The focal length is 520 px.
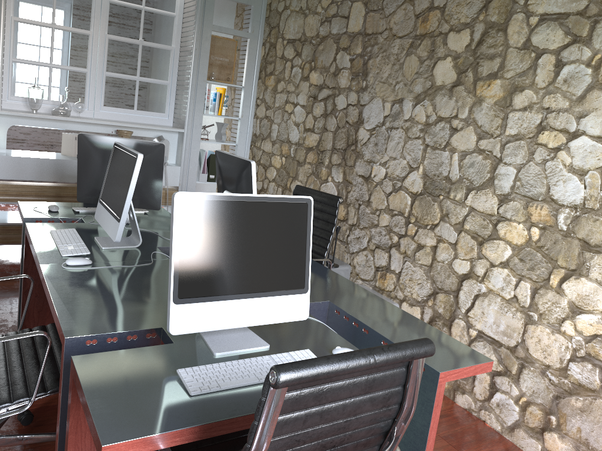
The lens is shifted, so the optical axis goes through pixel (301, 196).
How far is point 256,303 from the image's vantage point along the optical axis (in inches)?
65.0

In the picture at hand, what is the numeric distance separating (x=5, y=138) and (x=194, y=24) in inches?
73.0

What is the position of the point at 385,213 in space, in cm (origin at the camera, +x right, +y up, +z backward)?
(57, -11, -348)

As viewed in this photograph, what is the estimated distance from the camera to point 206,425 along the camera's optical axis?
124 cm

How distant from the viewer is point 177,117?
499 centimetres

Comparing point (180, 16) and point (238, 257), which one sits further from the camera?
point (180, 16)

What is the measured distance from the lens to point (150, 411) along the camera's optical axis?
4.11 feet

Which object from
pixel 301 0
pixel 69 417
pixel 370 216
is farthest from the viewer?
pixel 301 0

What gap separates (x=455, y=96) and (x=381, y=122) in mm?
654

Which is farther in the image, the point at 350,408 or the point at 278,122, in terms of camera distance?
the point at 278,122

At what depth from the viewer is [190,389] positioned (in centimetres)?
135

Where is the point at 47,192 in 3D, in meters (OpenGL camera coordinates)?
(-2.09, 0.03, -4.30)

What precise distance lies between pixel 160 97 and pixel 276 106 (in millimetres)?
1156

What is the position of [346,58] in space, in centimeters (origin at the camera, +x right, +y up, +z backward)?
(34, 103, -389)

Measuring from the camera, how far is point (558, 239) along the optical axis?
2.47 meters

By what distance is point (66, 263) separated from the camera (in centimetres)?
220

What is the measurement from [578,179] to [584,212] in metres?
0.15

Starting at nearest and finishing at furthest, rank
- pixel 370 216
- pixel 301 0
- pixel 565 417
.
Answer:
pixel 565 417
pixel 370 216
pixel 301 0

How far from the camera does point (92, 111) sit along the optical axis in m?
4.68

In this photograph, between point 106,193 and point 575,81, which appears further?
point 106,193

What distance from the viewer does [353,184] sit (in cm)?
379

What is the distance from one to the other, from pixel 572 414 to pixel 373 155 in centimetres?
192

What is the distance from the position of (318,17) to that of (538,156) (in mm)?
2333
